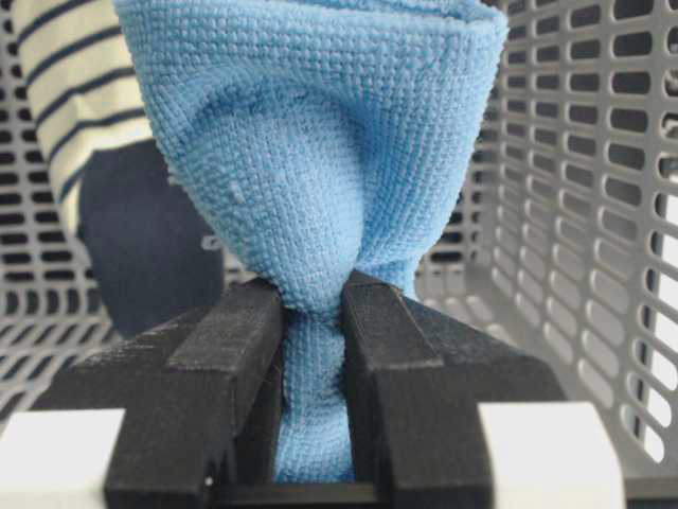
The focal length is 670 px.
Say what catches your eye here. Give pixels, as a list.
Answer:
- blue cloth (317, 138)

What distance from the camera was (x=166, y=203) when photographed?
1.232 feet

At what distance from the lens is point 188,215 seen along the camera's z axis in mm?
377
